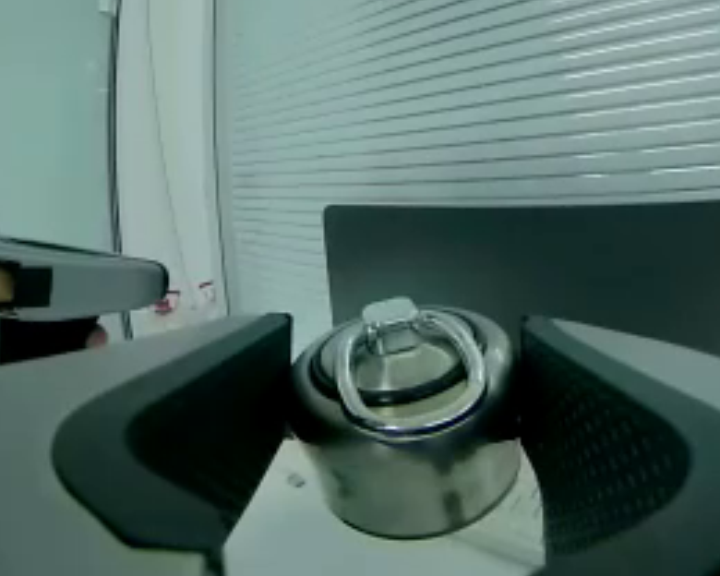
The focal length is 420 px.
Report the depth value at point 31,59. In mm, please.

about 1157 mm

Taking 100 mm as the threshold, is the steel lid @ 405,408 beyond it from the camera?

nope

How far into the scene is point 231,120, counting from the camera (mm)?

about 771 mm

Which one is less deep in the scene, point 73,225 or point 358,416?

point 358,416

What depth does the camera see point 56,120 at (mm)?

about 1282 mm

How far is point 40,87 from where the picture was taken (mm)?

about 1209 mm

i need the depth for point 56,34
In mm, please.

about 1177 mm

